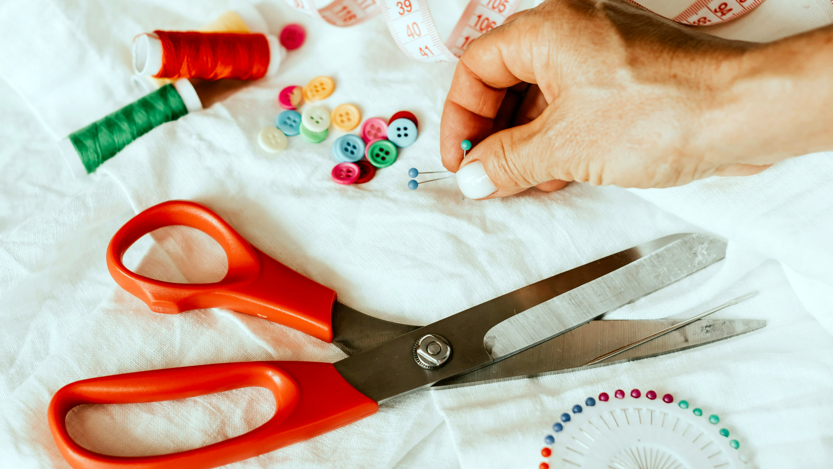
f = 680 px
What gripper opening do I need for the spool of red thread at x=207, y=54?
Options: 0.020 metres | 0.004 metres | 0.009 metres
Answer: 0.020 metres
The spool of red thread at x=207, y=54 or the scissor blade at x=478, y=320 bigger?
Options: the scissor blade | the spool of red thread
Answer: the scissor blade
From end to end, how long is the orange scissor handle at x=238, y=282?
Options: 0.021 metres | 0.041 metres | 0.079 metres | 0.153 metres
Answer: 0.079 metres
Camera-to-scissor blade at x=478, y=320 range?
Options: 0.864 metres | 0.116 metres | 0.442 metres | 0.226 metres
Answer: 0.226 metres
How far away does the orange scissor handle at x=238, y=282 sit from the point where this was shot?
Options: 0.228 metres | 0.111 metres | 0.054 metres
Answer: 0.228 metres
